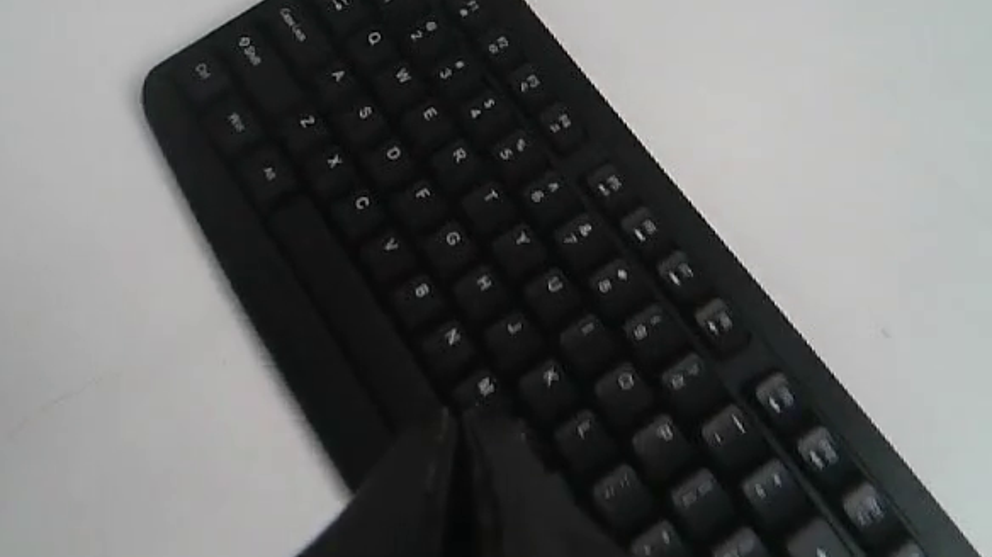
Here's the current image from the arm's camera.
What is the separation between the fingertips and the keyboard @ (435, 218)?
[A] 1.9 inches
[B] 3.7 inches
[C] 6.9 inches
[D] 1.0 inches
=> C
